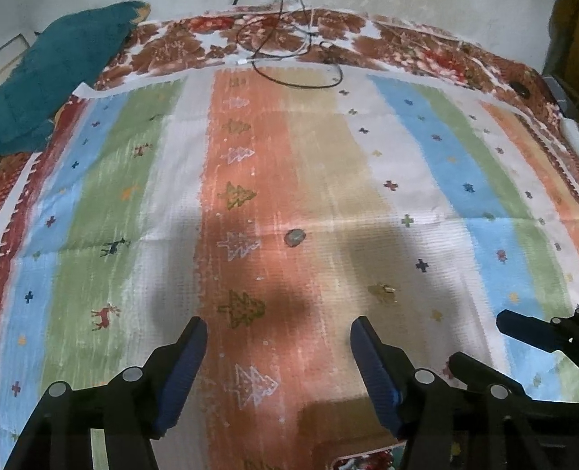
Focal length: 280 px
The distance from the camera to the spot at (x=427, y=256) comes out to 27.9 centimeters.
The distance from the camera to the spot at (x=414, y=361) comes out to 21.8 centimeters.
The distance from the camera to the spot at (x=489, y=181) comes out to 36.6 centimeters.
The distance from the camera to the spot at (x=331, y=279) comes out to 25.9 centimeters.
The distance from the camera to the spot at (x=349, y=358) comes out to 21.8 centimeters.
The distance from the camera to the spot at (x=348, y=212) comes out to 30.4 centimeters.
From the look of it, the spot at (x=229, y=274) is 25.1 centimeters from the camera.
